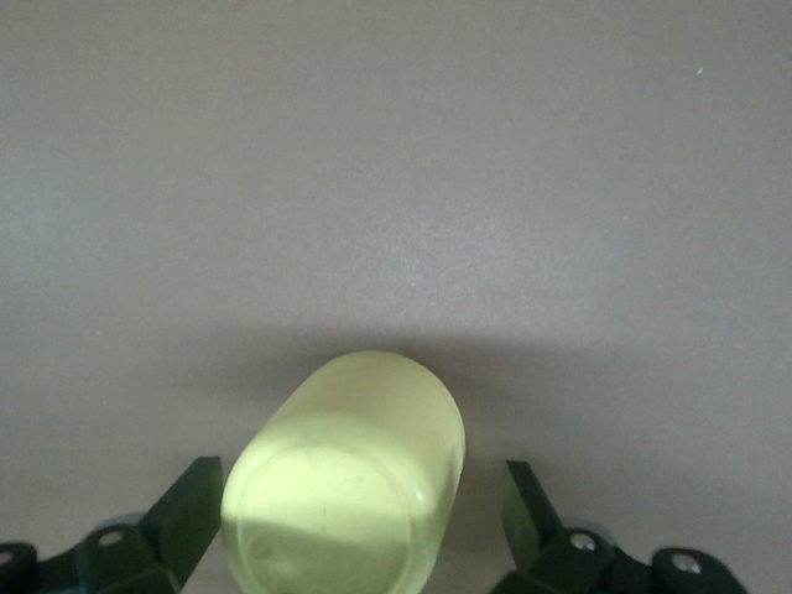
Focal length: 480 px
Distance of the yellow cup from the gripper fingertips in inches? Leave out the unit. 2.0
